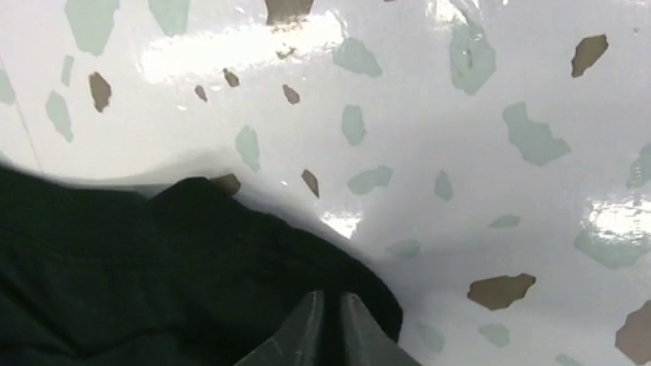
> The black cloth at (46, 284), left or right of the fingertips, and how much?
4.4 inches left
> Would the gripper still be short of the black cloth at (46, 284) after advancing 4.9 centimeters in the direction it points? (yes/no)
No
